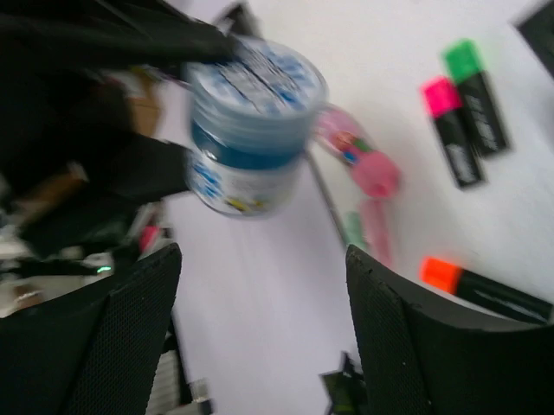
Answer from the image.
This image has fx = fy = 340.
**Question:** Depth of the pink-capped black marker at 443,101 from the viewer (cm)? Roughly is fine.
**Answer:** around 31 centimeters

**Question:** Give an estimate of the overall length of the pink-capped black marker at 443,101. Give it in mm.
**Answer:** around 103 millimeters

